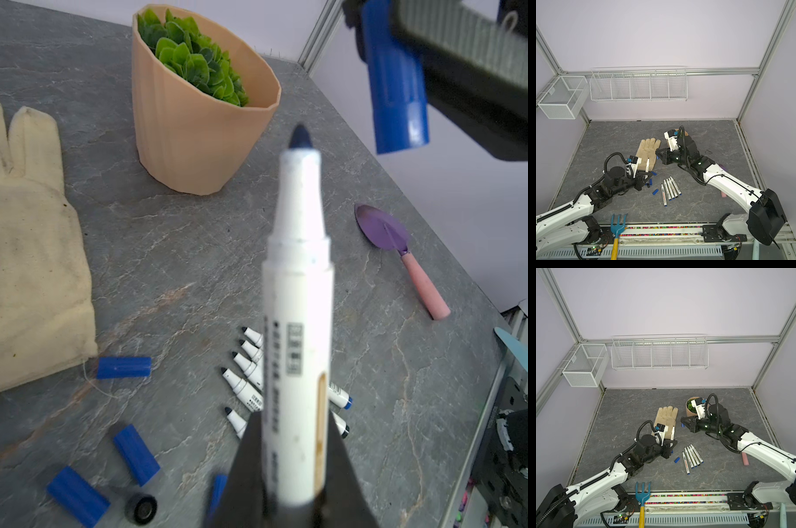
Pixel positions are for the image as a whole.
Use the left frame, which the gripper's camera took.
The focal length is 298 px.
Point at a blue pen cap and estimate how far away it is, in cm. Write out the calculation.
Position in the image: (395, 92)
Opposite edges: (369, 78), (422, 72)
Apparent size = sqrt((422 - 369)^2 + (78 - 72)^2) = 53 px
Physical size ≈ 1.3 cm
Depth = focal length * physical size / apparent size = 298 * 1.3 / 53 = 7.3 cm
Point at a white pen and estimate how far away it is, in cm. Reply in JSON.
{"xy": [297, 320], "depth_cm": 5.3}
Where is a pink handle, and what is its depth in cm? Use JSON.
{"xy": [426, 287], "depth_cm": 43.2}
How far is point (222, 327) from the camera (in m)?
0.274
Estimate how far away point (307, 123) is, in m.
0.571
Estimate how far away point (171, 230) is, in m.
0.302
